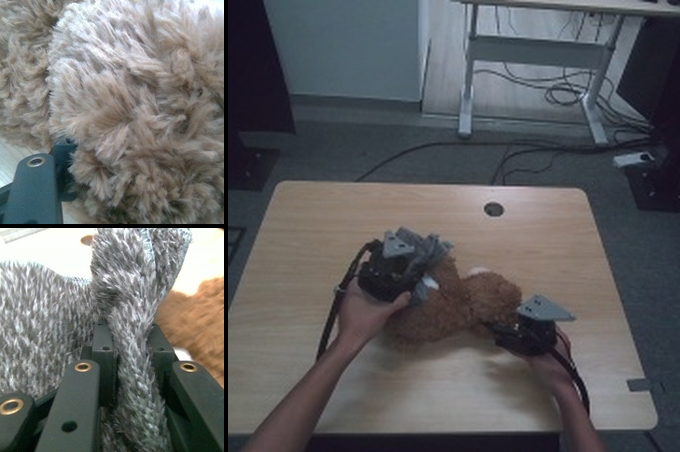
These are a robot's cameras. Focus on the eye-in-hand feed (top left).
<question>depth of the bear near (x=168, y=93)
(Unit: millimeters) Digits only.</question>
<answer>65</answer>
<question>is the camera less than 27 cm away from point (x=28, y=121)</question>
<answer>yes</answer>
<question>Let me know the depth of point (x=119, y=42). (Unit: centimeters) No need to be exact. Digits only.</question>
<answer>7</answer>
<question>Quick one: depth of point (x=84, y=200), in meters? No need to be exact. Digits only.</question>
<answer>0.08</answer>
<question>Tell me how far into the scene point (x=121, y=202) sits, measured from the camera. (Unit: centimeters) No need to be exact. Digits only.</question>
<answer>7</answer>
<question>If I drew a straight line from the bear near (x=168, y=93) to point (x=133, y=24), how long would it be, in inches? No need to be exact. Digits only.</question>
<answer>1</answer>
